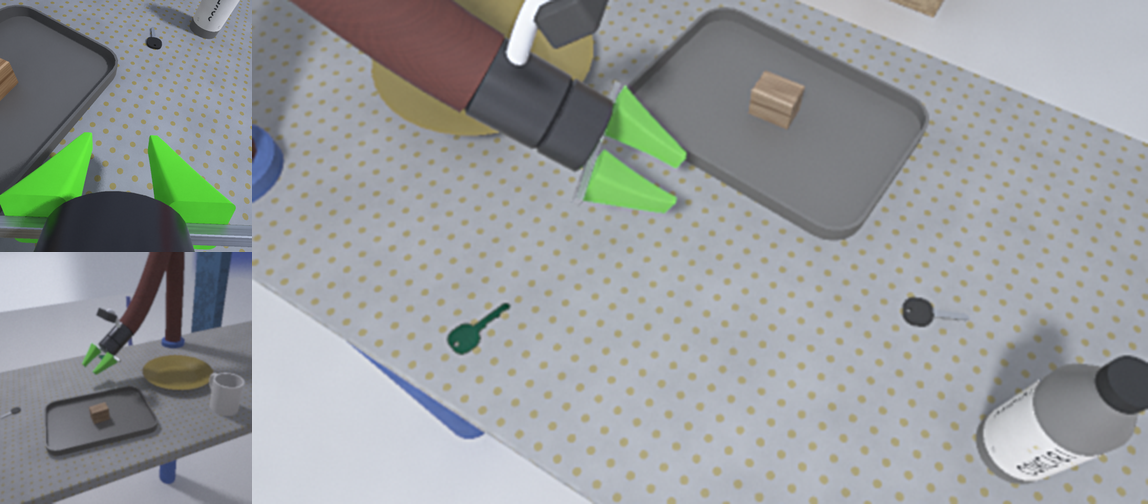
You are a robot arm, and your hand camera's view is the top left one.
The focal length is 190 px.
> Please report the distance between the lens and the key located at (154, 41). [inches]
12 inches.
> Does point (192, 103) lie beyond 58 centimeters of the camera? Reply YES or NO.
NO.
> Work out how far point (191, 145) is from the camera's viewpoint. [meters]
0.23 meters.
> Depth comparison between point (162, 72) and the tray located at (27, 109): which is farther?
Point (162, 72).
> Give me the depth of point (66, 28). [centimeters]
27 centimeters.
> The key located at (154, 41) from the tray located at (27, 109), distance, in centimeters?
22 centimeters.
